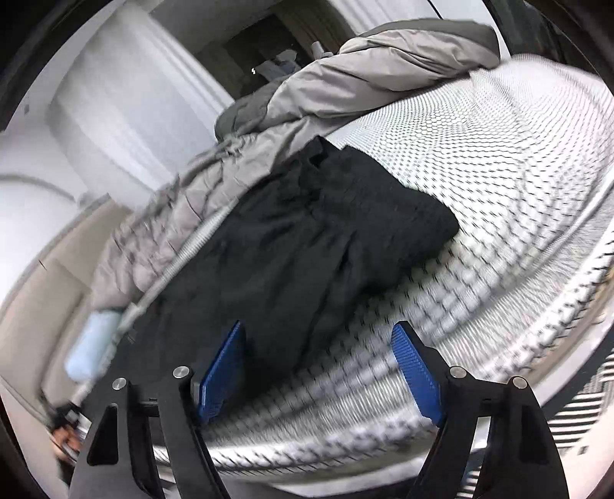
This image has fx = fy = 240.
pixel column 152, row 191 z distance from camera:
1.780m
pixel column 240, row 240 z distance from camera:
0.244m
pixel column 404, row 191 z distance from camera:
0.127m
pixel column 304, row 182 z distance from camera:
0.293m
pixel column 342, row 188 z distance from camera:
0.193m
